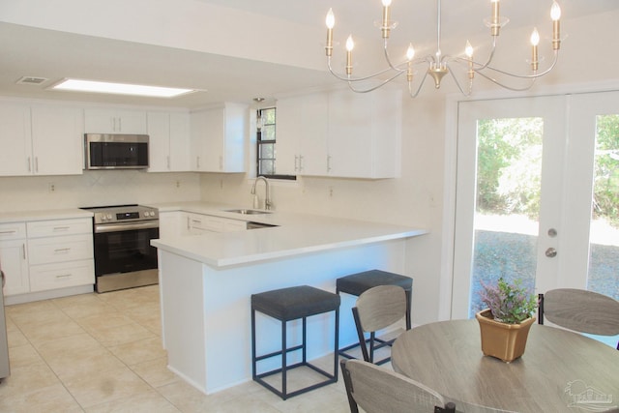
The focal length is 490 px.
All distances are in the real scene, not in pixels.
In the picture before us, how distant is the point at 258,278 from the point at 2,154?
3.41 metres

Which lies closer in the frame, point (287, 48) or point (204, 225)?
point (287, 48)

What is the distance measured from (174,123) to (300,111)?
2250mm

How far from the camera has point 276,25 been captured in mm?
3264

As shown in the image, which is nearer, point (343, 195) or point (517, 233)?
point (517, 233)

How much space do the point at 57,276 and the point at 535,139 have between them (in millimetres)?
4701

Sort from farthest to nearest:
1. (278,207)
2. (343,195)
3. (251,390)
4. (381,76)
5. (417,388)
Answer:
(278,207) > (343,195) > (381,76) > (251,390) > (417,388)

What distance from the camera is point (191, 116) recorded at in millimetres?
6285

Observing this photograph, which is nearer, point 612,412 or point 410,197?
point 612,412

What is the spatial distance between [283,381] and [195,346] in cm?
62

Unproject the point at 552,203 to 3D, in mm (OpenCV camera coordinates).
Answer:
(1668, -20, 3391)

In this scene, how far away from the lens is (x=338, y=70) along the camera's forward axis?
12.0 feet

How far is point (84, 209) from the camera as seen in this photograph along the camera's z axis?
571cm

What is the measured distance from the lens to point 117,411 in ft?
9.55

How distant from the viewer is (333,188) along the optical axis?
4867 mm

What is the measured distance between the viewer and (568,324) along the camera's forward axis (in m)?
2.62

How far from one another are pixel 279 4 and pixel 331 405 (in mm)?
2426

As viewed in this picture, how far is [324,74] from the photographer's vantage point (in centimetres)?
377

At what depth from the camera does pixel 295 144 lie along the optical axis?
15.5 ft

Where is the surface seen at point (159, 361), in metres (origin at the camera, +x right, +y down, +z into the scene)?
(-1.10, 1.13, 3.62)

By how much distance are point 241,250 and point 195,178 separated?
13.5 ft

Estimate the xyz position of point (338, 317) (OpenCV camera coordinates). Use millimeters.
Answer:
(211, 795, 3533)

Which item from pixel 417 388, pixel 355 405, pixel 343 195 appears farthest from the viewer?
pixel 343 195
